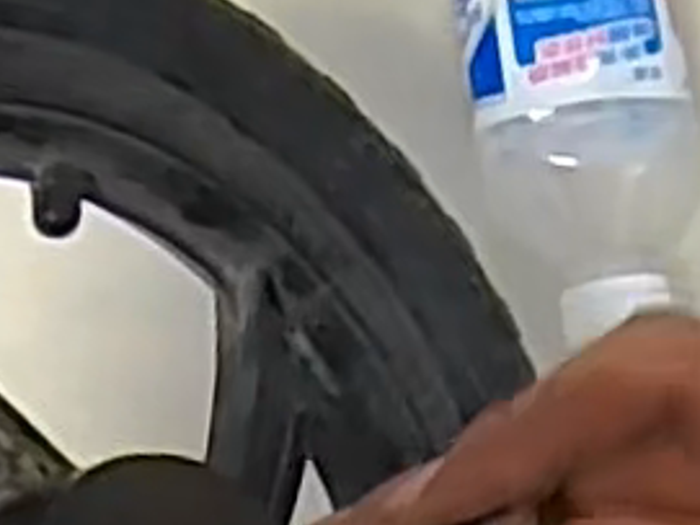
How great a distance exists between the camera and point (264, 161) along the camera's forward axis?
0.336 metres

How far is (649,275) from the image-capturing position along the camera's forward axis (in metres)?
0.480

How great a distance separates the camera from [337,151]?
0.345 meters

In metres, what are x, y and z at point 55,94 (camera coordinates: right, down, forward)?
(-0.051, -0.029, 0.302)

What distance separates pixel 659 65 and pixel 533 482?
25.5 centimetres

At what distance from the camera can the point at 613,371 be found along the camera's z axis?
0.229m

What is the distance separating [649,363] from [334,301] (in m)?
0.124

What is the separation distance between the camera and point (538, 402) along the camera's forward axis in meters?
0.235

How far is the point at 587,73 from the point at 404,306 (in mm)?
141

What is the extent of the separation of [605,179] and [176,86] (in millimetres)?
196

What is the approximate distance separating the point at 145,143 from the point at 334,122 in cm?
4.4

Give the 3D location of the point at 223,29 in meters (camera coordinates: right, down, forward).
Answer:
(-0.024, -0.045, 0.329)

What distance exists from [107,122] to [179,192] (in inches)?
0.92

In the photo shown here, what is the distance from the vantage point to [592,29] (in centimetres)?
47.0

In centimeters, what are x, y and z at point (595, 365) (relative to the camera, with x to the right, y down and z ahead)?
(3.3, 1.4, 23.1)

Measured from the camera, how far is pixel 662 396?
228 mm

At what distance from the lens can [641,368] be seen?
0.228m

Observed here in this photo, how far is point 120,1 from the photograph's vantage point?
12.28 inches
